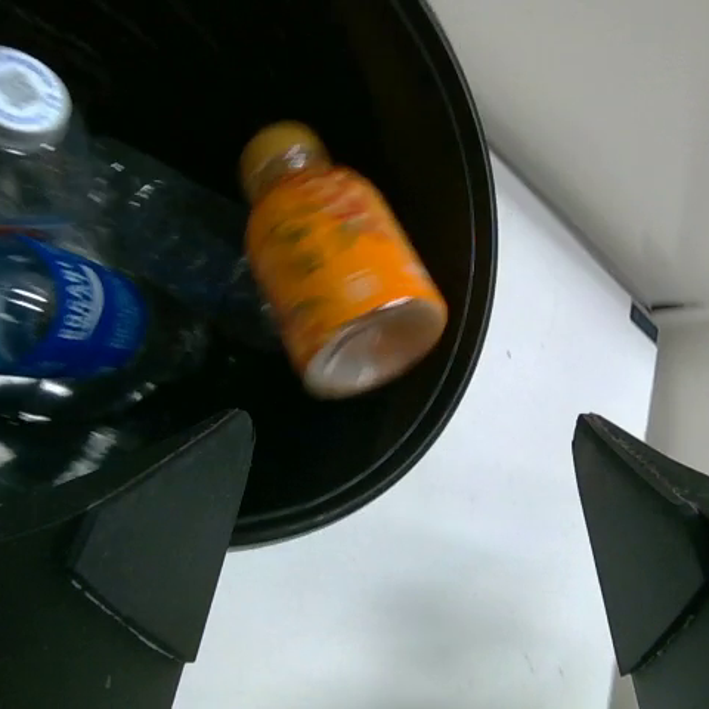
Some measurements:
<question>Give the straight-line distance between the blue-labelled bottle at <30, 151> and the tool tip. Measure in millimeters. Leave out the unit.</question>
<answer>178</answer>
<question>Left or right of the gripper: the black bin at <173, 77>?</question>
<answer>left</answer>
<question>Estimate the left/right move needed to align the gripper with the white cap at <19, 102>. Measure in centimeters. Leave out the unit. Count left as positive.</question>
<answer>+13.6</answer>
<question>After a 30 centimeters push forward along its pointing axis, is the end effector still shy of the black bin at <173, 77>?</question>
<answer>No.</answer>
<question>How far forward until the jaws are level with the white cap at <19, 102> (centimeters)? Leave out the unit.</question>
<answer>10.9</answer>
